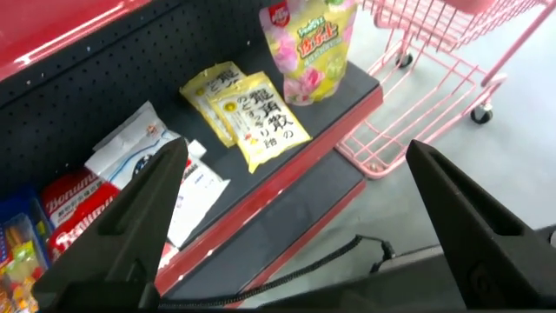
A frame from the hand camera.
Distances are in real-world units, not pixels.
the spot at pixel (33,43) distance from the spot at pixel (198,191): 14.2 in.
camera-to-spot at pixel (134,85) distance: 21.2 in.
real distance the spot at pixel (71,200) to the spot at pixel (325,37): 20.8 in.
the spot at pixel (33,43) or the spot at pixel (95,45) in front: The spot at pixel (33,43).
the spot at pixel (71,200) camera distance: 19.8 in.
